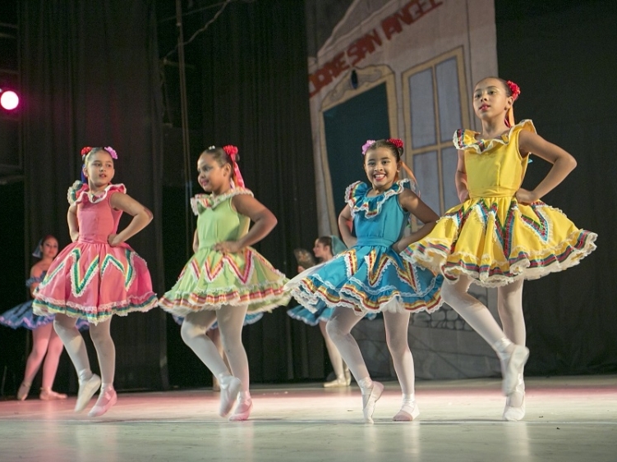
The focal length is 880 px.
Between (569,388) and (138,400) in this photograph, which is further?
(138,400)

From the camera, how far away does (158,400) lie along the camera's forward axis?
590 cm

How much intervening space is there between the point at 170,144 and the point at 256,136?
0.78m

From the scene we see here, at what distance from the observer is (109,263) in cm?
453

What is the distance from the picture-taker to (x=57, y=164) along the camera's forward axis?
724 cm

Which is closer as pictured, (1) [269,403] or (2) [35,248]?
(1) [269,403]

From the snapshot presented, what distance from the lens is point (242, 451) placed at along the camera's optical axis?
2.63 meters

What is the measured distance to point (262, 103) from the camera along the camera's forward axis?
789cm

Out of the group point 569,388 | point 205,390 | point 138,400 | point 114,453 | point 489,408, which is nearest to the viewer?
point 114,453

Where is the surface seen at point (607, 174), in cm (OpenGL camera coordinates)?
(216, 41, -631)

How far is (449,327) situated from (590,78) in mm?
2150

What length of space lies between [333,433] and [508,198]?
46.6 inches

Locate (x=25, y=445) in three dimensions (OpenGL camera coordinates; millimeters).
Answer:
(-967, -737, -3005)

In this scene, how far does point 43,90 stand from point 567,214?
4.26 meters

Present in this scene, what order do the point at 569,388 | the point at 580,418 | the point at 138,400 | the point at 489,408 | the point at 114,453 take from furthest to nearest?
the point at 138,400 > the point at 569,388 > the point at 489,408 > the point at 580,418 > the point at 114,453

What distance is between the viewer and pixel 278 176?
25.6 ft

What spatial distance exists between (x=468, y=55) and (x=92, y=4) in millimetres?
3172

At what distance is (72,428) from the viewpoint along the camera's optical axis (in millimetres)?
3635

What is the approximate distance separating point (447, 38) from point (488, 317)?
3.90m

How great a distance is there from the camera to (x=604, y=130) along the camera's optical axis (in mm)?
6299

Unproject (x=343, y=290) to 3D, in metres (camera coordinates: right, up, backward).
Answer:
(0.14, -0.23, -3.43)

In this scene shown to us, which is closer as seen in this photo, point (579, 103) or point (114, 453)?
point (114, 453)

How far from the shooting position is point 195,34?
26.4 ft
